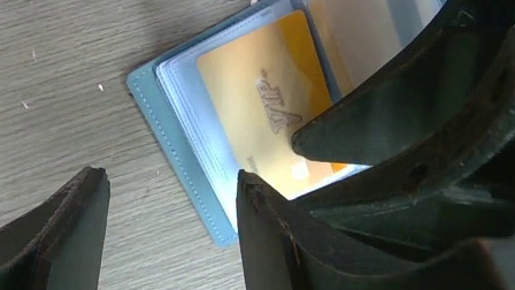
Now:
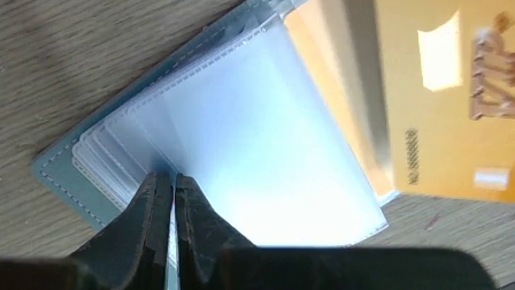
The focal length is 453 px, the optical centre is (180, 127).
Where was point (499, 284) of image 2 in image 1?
hidden
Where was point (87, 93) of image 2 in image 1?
[172, 34]
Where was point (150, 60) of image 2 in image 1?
[215, 16]
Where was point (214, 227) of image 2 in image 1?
on the gripper
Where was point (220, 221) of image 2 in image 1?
on the gripper
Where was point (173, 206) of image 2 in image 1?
on the gripper
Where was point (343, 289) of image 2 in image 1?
on the gripper
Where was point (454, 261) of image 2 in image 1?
on the gripper
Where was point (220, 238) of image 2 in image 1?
on the gripper
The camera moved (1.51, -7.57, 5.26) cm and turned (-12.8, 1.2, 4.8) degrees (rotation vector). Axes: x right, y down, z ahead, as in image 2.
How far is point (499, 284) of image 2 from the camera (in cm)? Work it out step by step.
Match in image 1: hidden, so can't triangulate
Estimated depth: about 23.3 cm
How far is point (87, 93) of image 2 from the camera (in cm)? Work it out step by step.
Match in image 1: (172, 34)
Lens distortion: small
Corrected for the turn = (172, 34) rotated by (12.8, -1.2, -4.8) degrees = (149, -77)
Disparity in y = -77 - 93 = -170 px
Pixels from centre = -77 - 127 = -204 px
Depth = (focal length * move down - pixels from centre * move ahead) / disparity = (453 * (-7.57) - (-204) * 5.26) / (-170) = (-3429.21 - (-1073.04)) / (-170) = -2356.17 / (-170) = 13.9 cm
